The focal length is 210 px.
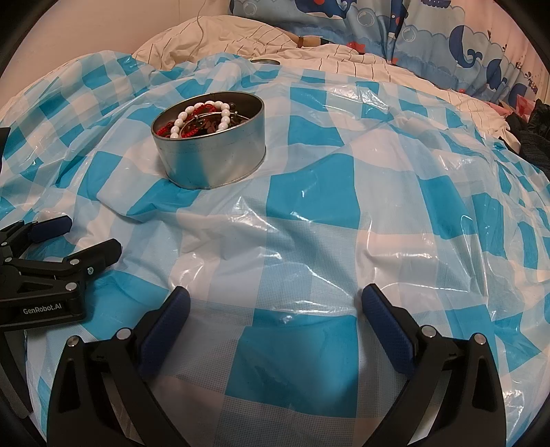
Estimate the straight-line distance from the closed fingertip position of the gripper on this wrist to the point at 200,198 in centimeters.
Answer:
8.0

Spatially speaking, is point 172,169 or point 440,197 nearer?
point 440,197

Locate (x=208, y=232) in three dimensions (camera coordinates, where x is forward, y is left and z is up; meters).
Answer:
(0.119, 0.039, -0.001)

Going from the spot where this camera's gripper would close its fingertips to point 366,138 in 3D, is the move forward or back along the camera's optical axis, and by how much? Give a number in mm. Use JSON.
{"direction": "forward", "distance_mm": 27}

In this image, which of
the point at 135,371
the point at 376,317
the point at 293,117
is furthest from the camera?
the point at 293,117

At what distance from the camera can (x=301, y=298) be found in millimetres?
108

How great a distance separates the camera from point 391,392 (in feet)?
0.216

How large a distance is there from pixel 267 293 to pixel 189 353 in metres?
0.052

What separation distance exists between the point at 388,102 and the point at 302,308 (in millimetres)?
389

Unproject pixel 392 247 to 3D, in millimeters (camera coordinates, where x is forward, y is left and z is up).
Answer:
(110, -68, -10)

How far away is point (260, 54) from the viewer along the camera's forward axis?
22.68 inches

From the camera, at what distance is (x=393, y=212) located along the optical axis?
0.119 metres

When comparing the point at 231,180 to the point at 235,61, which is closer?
the point at 231,180

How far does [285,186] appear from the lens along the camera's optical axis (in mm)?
122

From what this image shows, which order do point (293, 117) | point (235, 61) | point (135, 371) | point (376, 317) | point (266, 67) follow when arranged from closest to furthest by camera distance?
point (135, 371) < point (376, 317) < point (293, 117) < point (235, 61) < point (266, 67)

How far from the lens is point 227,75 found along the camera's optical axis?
0.884ft

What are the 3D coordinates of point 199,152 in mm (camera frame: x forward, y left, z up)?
(134, 52, 55)

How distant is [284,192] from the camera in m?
0.120

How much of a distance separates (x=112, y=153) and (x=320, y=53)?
75.2cm

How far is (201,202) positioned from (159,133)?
8.4cm

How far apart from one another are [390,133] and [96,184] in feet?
0.955

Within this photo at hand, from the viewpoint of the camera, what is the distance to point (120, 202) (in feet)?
0.467

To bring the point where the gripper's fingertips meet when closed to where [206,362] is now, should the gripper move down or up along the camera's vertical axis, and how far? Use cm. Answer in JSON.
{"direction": "down", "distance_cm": 2.4}

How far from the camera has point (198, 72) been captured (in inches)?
13.60

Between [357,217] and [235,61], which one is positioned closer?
[357,217]

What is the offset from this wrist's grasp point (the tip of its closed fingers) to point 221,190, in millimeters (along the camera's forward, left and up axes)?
(10, 37, 64)

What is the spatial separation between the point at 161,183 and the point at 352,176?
0.154 meters
